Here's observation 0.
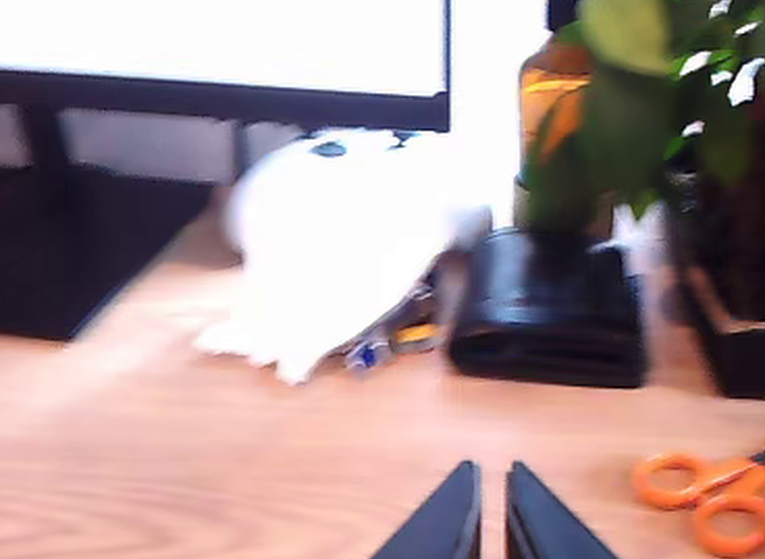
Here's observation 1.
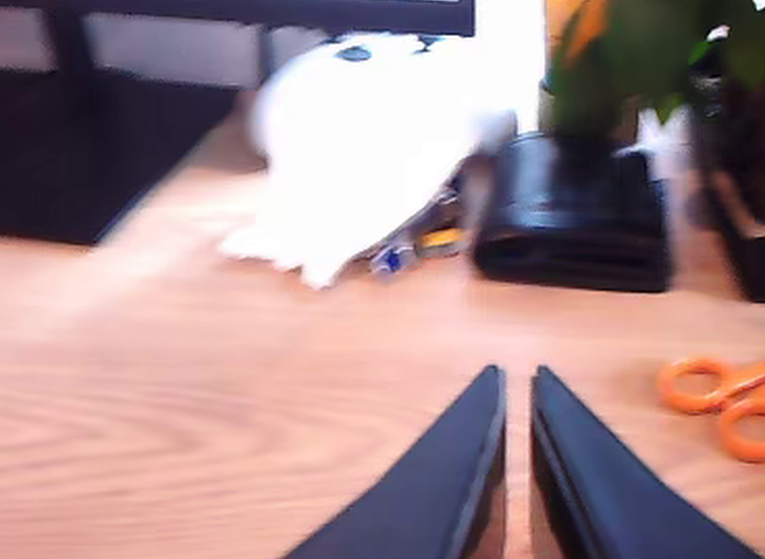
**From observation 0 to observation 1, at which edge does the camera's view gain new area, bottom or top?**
bottom

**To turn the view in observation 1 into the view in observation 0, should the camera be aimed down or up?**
up

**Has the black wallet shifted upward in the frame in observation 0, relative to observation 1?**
no

